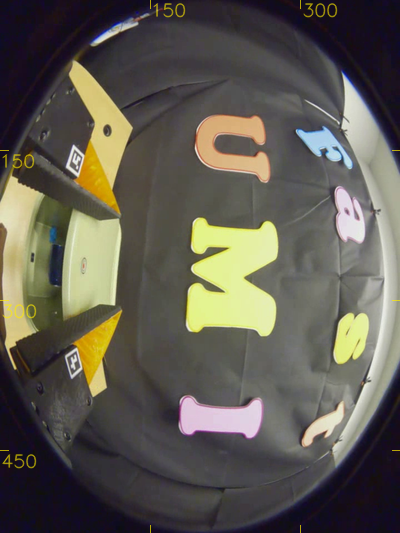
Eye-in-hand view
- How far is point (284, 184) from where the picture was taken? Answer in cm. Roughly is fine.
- It's about 50 centimetres away.
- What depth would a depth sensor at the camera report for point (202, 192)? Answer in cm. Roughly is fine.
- 54 centimetres from the camera.
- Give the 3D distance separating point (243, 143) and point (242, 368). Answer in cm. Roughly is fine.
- That's roughly 74 centimetres.
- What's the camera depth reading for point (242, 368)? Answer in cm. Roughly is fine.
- About 45 centimetres from the camera.
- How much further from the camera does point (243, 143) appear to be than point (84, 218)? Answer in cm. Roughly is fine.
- Around 39 centimetres deeper.
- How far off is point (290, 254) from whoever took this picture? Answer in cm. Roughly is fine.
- About 48 centimetres from the camera.
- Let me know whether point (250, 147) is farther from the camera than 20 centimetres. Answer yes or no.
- Yes.
